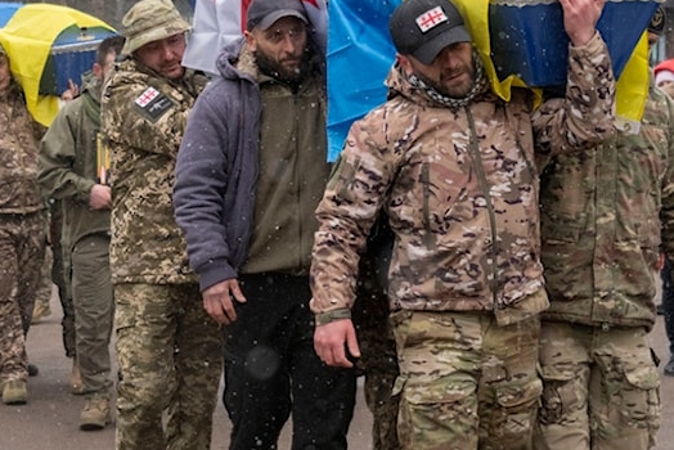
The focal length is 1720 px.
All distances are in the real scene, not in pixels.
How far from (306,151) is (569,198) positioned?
0.92m

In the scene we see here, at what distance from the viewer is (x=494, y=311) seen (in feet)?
16.6

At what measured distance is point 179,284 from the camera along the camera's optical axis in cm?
624

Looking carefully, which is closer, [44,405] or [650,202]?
[650,202]

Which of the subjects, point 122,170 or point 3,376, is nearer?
point 122,170

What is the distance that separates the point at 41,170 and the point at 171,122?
2.80 meters

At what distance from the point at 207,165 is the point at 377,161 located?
0.81m

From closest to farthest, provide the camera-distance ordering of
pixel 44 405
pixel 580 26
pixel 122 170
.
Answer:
pixel 580 26 → pixel 122 170 → pixel 44 405

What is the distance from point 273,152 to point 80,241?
3.43 metres

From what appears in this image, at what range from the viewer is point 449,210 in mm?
5053

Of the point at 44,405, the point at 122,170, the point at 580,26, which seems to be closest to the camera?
the point at 580,26

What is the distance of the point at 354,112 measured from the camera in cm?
570

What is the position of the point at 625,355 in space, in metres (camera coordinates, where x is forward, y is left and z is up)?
(5.49, -0.92, -0.42)

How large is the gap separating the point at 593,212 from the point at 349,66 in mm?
942

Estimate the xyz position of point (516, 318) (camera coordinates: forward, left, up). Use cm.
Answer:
(508, -53, -27)

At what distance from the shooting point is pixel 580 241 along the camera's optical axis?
5.46 meters

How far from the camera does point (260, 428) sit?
230 inches

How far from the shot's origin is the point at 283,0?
18.7 feet

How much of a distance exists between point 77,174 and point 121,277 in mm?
2799

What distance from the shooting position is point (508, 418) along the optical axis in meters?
5.16

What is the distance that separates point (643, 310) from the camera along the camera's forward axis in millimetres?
5502

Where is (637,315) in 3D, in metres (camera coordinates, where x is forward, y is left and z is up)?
(5.49, -0.95, -0.29)

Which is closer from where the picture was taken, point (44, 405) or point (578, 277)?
point (578, 277)
